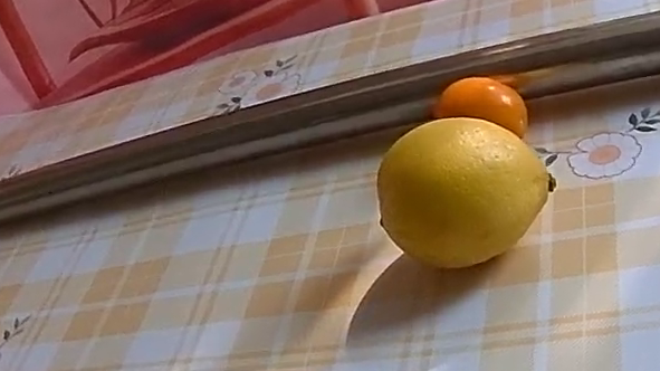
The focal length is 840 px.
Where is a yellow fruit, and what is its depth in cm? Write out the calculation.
Pixel: (460, 190)
Edge pixels: (405, 253), (507, 130)
Size in pixels = sqrt((507 - 405)^2 + (253 - 130)^2) = 160 px
True size: about 5.8 cm
Depth = focal length * true size / size in pixels = 840 * 5.8 / 160 = 30.4 cm
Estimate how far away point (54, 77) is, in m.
0.748
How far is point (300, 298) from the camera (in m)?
0.347
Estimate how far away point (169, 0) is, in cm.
73.3
